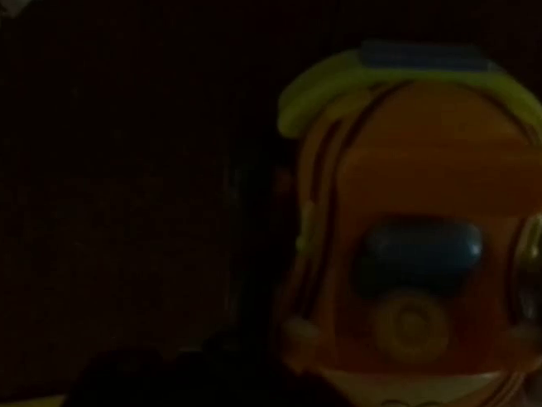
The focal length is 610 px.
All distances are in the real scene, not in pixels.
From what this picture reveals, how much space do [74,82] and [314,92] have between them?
0.079 metres

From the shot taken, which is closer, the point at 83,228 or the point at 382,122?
the point at 382,122

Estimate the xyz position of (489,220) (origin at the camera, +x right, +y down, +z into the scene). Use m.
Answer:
(0.053, 0.004, 0.146)

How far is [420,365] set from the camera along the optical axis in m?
0.152

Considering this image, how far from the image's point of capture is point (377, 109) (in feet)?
0.458

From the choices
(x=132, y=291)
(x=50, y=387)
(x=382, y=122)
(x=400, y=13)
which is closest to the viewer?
(x=382, y=122)

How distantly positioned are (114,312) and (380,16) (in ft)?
0.462

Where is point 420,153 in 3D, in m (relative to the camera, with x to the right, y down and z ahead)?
(0.033, -0.011, 0.134)

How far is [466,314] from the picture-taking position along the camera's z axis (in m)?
0.156

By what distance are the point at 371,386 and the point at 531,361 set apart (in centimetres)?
4.1

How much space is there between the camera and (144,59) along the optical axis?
18.2 cm

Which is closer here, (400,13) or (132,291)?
(400,13)

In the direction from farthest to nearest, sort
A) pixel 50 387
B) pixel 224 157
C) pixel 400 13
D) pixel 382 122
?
pixel 50 387 > pixel 224 157 > pixel 400 13 > pixel 382 122

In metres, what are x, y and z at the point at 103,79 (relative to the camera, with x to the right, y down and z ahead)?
(-0.050, -0.037, 0.185)

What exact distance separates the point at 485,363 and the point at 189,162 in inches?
4.24

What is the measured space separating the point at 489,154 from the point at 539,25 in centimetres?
6.5

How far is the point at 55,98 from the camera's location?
7.41 inches

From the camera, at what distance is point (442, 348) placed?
15.2 cm

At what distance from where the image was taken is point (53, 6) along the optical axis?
0.573 ft

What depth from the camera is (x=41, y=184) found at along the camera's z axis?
0.665 feet

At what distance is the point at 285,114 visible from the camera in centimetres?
15.5

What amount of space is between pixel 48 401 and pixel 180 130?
0.132 meters

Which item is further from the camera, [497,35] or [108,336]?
[108,336]
